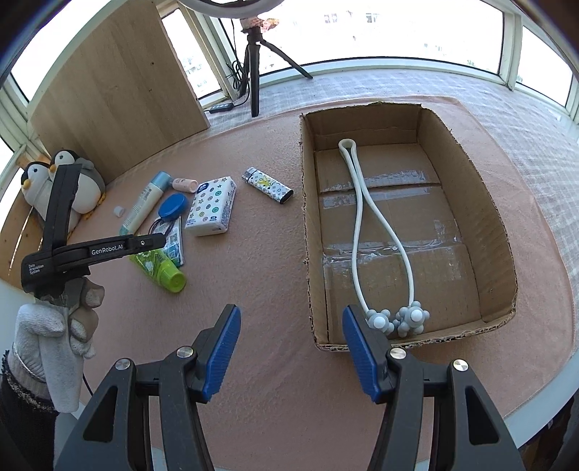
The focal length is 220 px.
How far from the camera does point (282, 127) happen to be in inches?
13.44

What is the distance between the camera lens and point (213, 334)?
8.9cm

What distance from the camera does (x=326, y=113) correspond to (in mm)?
237

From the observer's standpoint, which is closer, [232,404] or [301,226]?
[232,404]

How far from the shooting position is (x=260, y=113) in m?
0.39

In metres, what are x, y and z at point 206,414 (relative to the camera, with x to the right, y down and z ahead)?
(-0.091, 0.174, 0.181)

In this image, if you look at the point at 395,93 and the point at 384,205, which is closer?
the point at 384,205

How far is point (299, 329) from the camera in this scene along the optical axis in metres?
0.20

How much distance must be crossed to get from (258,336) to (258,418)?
0.280 ft

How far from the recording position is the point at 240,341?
0.688ft

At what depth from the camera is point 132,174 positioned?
0.44 m

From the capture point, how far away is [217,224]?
0.25 m

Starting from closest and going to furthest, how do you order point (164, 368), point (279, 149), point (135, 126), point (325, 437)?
point (164, 368), point (325, 437), point (279, 149), point (135, 126)

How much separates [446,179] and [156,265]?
0.38 meters

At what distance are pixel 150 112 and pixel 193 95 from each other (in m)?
0.11

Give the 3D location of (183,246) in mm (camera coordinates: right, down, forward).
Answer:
(-147, -7, 282)

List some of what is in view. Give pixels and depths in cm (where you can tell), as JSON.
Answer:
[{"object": "tripod", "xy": [254, 73], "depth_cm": 32.8}, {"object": "white massager", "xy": [362, 217], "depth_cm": 22.8}, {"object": "wooden board", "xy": [115, 83]}, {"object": "cardboard box", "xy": [308, 217], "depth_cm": 18.1}]

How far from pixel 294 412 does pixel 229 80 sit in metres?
0.62
